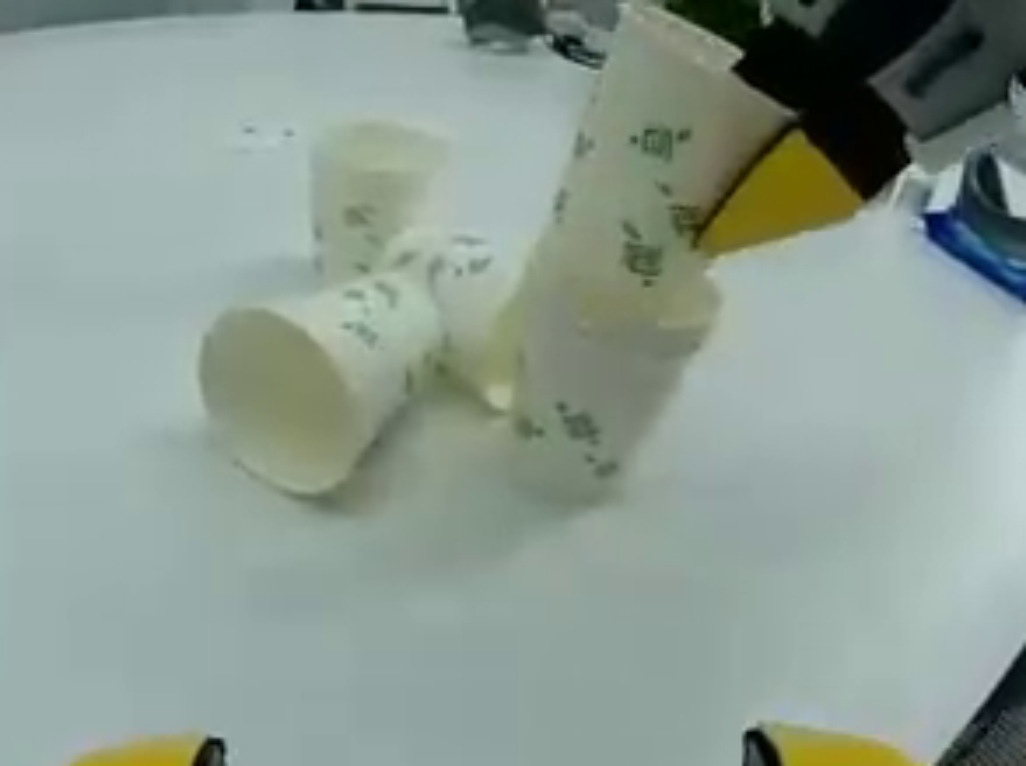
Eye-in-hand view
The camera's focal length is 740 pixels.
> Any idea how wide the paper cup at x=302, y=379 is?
The real width of the paper cup at x=302, y=379 is roughly 8.8 centimeters.
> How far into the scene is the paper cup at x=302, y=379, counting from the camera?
The paper cup at x=302, y=379 is at a depth of 25.5 centimeters.
